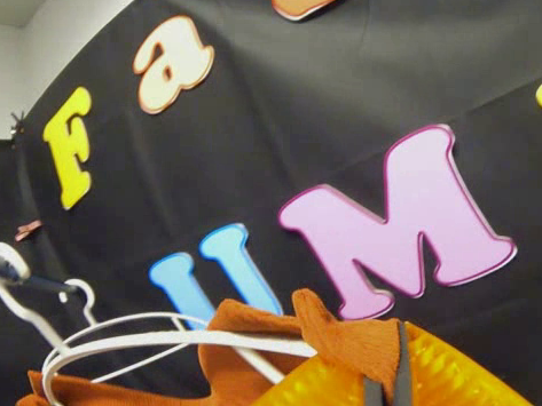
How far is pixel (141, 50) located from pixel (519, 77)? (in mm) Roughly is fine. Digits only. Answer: 810
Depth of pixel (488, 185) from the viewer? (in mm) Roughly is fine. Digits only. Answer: 471
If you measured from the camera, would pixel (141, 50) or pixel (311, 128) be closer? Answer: pixel (311, 128)
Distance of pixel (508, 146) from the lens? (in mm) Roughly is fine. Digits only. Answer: 453
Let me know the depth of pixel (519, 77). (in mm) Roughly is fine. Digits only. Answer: 432
